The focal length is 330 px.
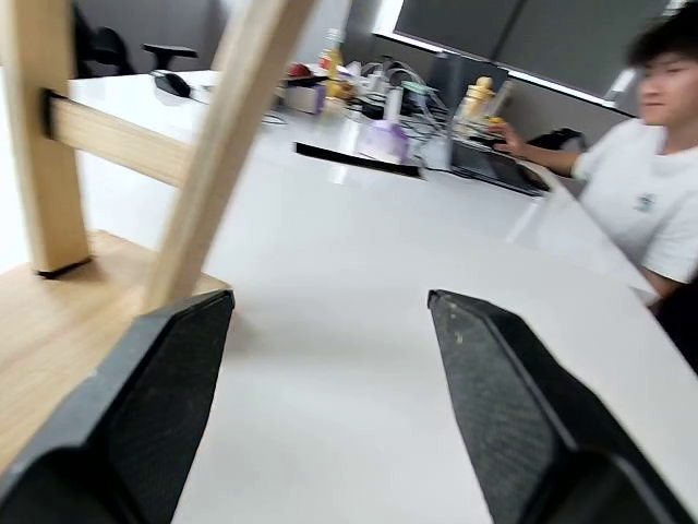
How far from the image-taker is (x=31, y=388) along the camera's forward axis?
0.17 m

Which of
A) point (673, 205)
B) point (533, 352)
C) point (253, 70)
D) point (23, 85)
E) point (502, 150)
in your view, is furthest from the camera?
point (502, 150)

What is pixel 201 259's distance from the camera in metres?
0.20

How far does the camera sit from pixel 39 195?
21.0cm

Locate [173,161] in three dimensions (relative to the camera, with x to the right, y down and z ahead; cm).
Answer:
(-9.3, -6.6, 18.4)

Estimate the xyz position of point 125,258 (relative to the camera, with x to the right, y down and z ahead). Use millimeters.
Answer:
(-182, -19, 279)

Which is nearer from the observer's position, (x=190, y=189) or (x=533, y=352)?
(x=533, y=352)

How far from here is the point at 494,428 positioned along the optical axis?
6.5 cm

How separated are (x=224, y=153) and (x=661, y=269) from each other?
95.2 centimetres

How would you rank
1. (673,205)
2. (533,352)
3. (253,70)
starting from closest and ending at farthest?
(533,352) → (253,70) → (673,205)

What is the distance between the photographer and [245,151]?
0.17m

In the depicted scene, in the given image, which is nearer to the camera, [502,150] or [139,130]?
[139,130]

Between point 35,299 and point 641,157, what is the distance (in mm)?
1151

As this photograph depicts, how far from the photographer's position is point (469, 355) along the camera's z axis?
7.5 cm

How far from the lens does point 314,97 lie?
868 mm

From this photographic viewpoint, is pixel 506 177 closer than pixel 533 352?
No

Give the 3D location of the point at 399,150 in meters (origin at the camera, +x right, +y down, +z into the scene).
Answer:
(0.122, -0.280, 0.710)

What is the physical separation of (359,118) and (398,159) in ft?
1.12

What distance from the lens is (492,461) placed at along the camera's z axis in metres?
0.07

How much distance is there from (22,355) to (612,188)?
1126mm

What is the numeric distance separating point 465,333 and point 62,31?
261mm

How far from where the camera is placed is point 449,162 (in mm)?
798

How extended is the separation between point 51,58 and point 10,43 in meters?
0.02
